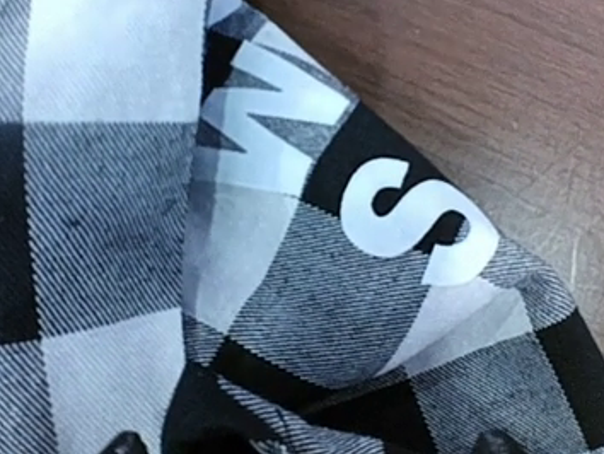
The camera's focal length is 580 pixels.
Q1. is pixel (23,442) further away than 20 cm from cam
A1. no

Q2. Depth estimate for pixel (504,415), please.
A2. about 13.6 cm

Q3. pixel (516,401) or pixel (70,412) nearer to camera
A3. pixel (70,412)

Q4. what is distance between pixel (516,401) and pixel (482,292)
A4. about 3.4 cm

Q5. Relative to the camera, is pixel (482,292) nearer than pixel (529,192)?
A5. yes

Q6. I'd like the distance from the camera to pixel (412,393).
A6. about 14.5 cm

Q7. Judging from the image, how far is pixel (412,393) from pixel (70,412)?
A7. about 8.6 cm

